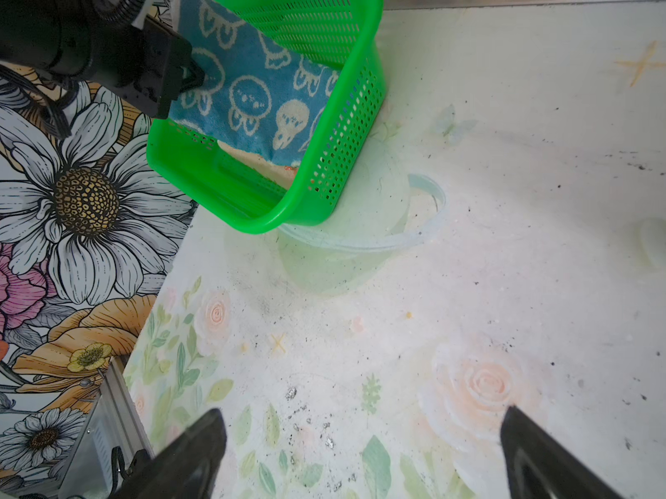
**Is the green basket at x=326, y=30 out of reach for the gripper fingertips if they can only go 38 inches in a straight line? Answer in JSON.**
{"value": false}

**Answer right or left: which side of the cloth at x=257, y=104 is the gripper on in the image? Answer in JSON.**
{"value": "right"}

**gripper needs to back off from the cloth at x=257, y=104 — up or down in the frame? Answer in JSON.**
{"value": "down"}

